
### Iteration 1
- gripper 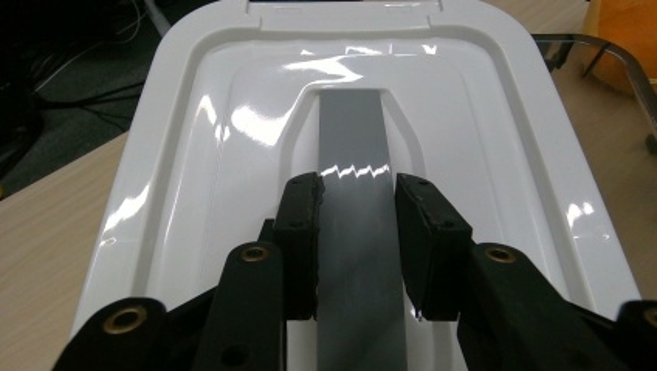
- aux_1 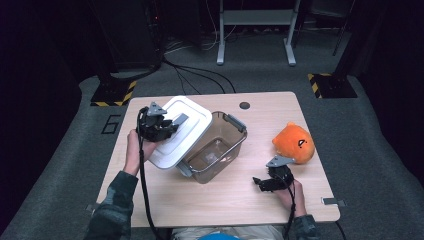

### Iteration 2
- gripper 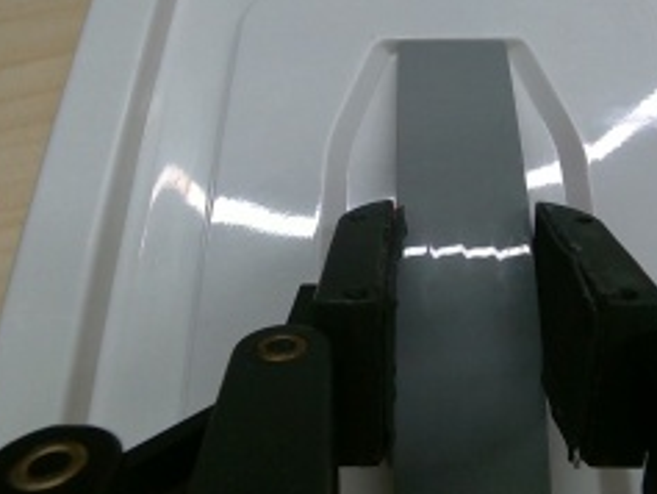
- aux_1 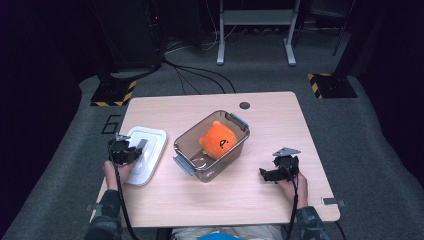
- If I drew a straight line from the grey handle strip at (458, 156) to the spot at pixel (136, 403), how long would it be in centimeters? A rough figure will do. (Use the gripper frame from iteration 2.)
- 7 cm
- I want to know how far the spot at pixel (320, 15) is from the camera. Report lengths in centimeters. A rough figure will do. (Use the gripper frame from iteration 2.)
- 15 cm from the camera.
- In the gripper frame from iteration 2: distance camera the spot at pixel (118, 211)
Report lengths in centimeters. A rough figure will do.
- Roughly 12 cm.
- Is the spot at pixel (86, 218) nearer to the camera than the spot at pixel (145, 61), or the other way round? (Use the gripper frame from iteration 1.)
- It looks like the spot at pixel (86, 218) is nearer.
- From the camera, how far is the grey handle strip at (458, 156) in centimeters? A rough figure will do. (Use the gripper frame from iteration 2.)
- Depth: 10 cm.
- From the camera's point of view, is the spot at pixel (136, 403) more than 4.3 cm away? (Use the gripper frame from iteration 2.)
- yes
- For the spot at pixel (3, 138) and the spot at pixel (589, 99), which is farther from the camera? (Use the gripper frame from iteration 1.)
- the spot at pixel (3, 138)
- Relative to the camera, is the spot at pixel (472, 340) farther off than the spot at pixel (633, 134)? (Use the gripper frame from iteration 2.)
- no
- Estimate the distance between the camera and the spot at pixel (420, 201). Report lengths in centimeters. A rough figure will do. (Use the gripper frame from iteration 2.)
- 10 cm.
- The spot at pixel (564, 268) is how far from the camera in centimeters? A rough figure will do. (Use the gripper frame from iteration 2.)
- 8 cm from the camera.
